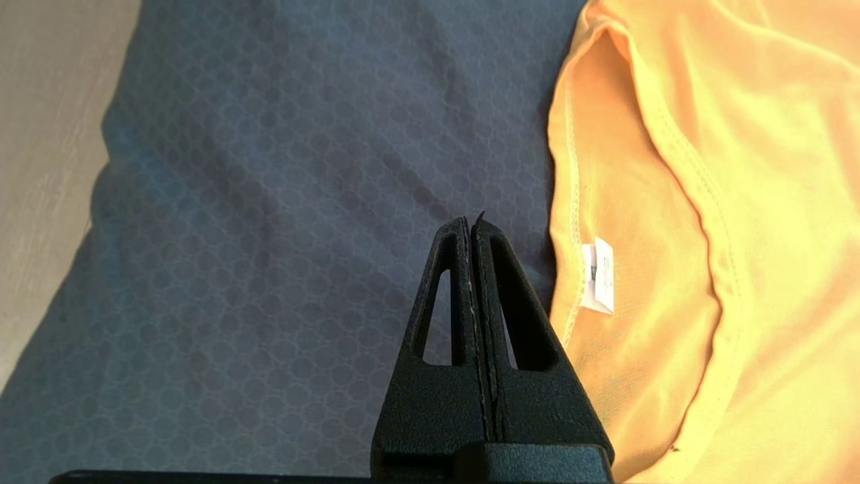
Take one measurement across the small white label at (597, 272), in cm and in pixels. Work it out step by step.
Real size: about 2.7 cm
Endpoints: (597, 238), (597, 310)
Size in the image = 310 - 238 = 72 px
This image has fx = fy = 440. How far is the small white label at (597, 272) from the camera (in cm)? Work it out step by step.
Distance from the camera = focal length * real size / size in the image = 440 * 2.7 / 72 = 16.5 cm
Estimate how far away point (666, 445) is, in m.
0.15
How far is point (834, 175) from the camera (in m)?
0.18
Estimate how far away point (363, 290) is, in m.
0.15
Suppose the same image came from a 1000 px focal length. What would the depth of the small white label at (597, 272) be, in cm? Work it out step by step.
Distance from the camera = focal length * real size / size in the image = 1000 * 2.7 / 72 = 37.5 cm
